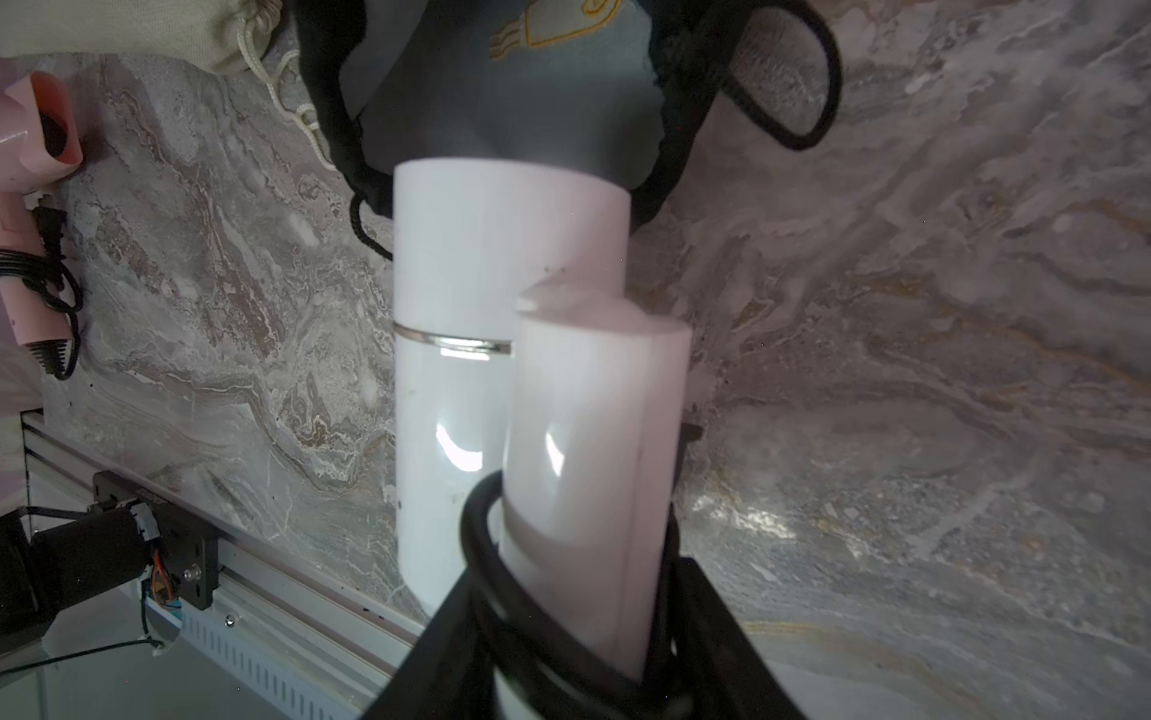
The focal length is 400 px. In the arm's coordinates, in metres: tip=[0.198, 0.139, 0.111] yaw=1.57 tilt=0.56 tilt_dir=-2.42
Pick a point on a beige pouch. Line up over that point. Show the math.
Beige pouch: at (189, 31)
Where the gripper would land: (578, 583)
Gap right in the picture ≈ -0.260 m
Gap up in the picture ≈ 0.213 m
Picture right, in the arm's axes = (cos(yaw), sin(yaw)) = (cos(1.57), sin(1.57)) = (0.001, 1.000)
Picture up, in the arm's axes = (-sin(yaw), cos(yaw)) = (-1.000, 0.001)
Move = gap right × picture right + gap up × picture up = -0.260 × (0.001, 1.000) + 0.213 × (-1.000, 0.001) = (-0.213, -0.260) m
New position = tip + move = (0.198, 0.139) + (-0.213, -0.260) = (-0.015, -0.121) m
Length of the move = √((-0.213)² + (-0.260)²) = 0.336 m
Lined up already (within 0.02 m)? 0.336 ≥ 0.02, so no
